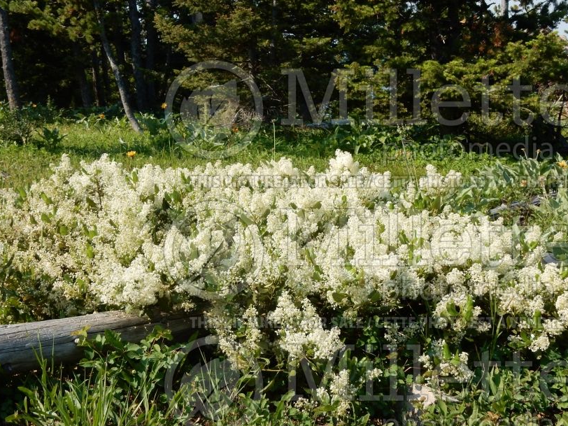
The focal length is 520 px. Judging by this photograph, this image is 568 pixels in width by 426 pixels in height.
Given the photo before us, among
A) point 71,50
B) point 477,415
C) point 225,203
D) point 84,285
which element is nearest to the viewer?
point 477,415

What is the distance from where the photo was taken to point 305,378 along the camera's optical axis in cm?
258

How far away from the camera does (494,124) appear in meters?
9.00

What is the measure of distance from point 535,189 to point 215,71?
22.5ft

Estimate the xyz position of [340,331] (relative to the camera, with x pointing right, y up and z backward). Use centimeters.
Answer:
(27, -58, -252)

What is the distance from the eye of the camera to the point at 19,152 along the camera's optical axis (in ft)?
23.4

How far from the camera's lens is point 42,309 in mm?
2837

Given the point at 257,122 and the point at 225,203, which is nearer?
the point at 225,203

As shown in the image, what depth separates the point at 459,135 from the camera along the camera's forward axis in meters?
8.95

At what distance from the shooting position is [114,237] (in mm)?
3041

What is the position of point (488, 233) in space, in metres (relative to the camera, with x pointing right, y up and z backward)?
(1.17, -0.12, -3.01)

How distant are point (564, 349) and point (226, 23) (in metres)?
8.20

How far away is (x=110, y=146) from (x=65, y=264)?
5.72 m

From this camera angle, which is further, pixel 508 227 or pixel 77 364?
pixel 508 227

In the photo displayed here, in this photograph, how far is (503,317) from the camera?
286 cm

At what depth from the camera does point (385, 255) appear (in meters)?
2.69

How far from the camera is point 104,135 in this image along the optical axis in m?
9.90

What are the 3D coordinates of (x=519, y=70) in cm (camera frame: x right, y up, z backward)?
(344, 209, -778)

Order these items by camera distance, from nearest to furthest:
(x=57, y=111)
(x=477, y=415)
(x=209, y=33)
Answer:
(x=477, y=415)
(x=209, y=33)
(x=57, y=111)

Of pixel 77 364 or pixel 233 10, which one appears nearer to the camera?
pixel 77 364

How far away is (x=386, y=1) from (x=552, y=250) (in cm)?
667

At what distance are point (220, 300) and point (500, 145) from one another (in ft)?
25.1

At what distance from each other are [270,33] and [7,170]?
547cm
